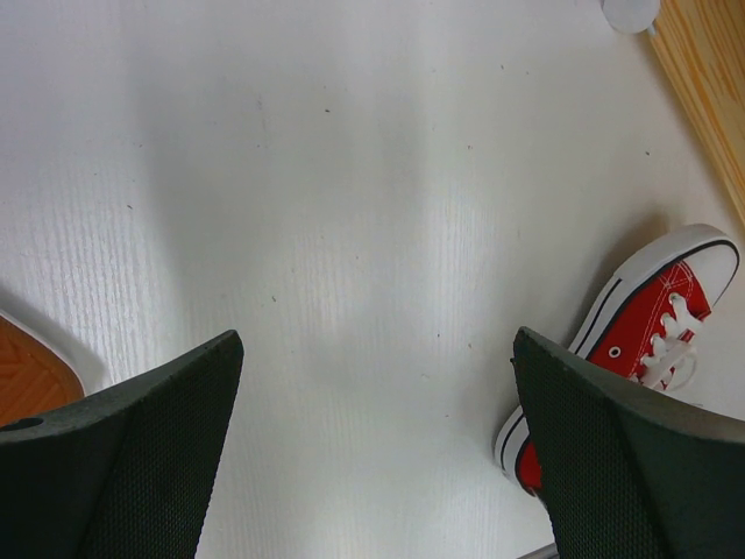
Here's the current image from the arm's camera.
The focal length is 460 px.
I'd like the distance from the camera to the red shoe at pixel (x=647, y=313). [centimeters]
=> 32.2 cm
What side-to-side motion aligns the claw with the orange sole at pixel (x=40, y=383), in centimeters?
=> left by 15.3 cm
Along the approach axis only, how far from the fingertips to the orange sole at pixel (x=40, y=383), in centimeters?
=> 1.5 cm
